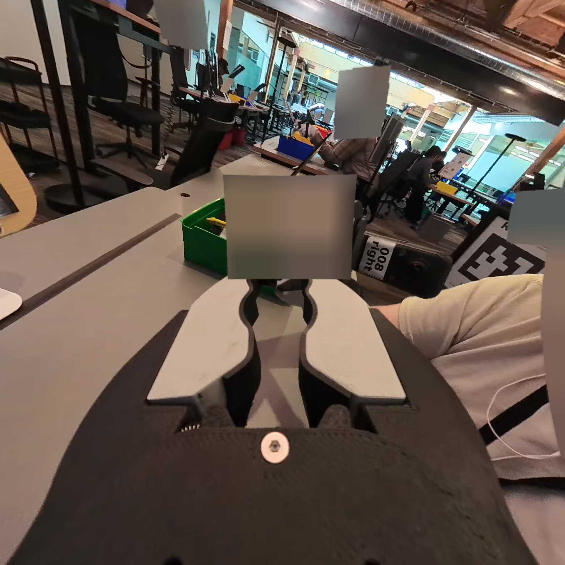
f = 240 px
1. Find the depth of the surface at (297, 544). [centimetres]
3.8 cm, roughly.
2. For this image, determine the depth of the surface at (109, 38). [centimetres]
214.9 cm from the camera.
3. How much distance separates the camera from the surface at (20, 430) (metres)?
Roughly 0.257 m from the viewpoint.
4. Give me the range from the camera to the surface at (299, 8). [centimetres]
It's about 460.7 cm away.
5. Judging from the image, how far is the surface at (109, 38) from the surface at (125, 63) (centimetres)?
Approximately 273.7 cm.
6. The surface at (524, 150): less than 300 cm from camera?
No.
